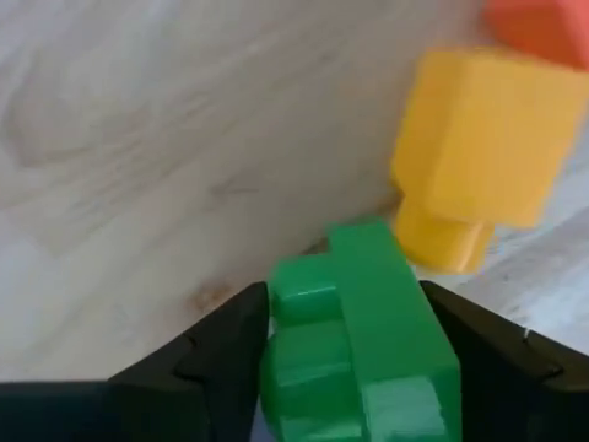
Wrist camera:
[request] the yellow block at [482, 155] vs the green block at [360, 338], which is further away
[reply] the yellow block
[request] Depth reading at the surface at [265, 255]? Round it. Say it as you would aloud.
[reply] fifteen centimetres
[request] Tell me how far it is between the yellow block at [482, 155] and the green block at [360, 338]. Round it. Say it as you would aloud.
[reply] six centimetres
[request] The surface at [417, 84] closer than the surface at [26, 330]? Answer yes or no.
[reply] yes
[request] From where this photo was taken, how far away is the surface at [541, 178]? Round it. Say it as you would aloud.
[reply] eleven centimetres
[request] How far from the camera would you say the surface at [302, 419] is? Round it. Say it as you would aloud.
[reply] eight centimetres
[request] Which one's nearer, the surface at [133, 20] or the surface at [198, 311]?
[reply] the surface at [133, 20]
